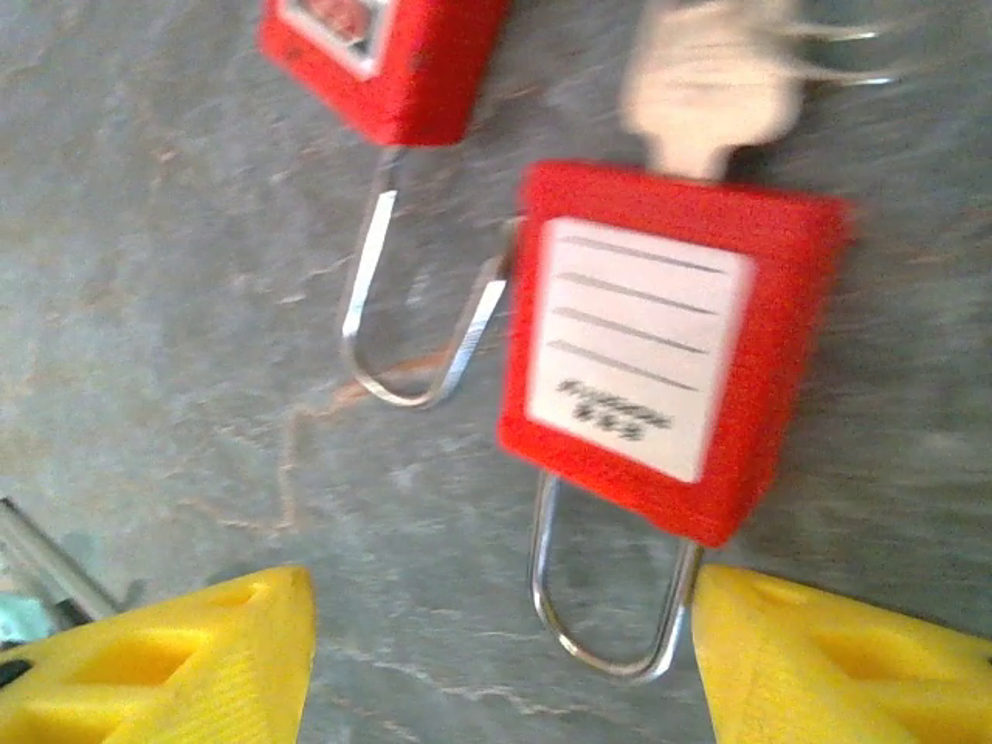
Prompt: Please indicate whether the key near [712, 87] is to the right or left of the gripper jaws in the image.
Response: right

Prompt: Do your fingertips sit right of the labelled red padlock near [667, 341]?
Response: no

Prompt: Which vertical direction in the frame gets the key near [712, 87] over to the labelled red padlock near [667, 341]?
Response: down

